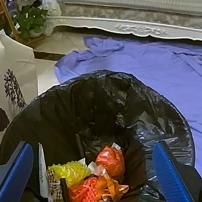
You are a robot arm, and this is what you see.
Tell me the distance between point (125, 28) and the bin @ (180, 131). It's about 144.9 centimetres.
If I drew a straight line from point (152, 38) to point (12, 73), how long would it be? I get 145.7 centimetres.
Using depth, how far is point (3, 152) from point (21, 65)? I'd say 26.8 centimetres.
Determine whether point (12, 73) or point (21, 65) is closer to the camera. It looks like point (12, 73) is nearer.
